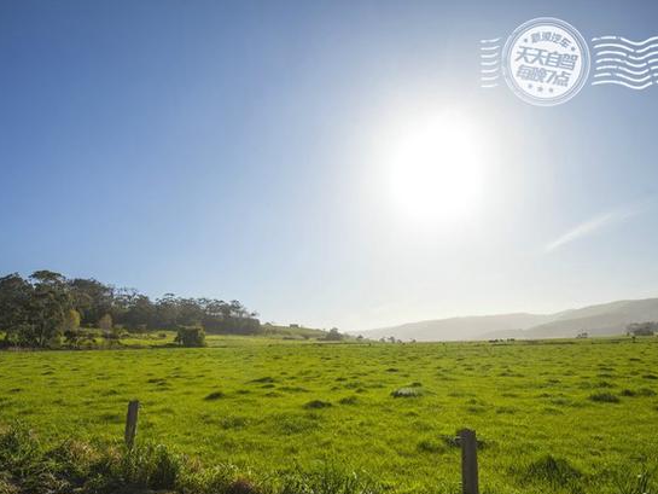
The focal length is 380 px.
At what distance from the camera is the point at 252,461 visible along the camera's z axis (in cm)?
1315

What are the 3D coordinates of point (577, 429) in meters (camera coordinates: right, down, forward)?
(10.62, 7.82, 16.19)

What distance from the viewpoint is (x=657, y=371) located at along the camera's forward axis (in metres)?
31.1

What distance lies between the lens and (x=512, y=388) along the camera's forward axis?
84.1 feet

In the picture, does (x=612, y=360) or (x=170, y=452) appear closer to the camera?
(x=170, y=452)

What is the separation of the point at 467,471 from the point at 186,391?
24274mm

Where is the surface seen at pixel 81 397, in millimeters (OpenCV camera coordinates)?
(-15829, 9726, 24674)

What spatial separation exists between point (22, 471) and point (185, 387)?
61.4 feet

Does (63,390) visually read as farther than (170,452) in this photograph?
Yes

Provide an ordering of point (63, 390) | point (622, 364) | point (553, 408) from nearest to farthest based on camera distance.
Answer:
point (553, 408), point (63, 390), point (622, 364)

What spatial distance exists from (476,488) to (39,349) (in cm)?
8784

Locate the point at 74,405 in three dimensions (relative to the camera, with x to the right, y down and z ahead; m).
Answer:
(-14.98, 9.37, 22.70)

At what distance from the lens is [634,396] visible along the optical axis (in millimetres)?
21818

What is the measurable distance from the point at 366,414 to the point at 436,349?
2087 inches

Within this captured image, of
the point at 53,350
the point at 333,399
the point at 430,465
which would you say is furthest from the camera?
the point at 53,350

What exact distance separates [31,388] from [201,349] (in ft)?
173

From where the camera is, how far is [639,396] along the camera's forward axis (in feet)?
71.6

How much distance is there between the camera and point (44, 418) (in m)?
19.4

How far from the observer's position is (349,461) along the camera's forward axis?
12.9m

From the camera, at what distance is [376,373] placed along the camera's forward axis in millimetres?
34334

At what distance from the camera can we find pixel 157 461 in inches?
391

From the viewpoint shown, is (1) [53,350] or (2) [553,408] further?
(1) [53,350]

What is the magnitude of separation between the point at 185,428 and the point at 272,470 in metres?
7.51
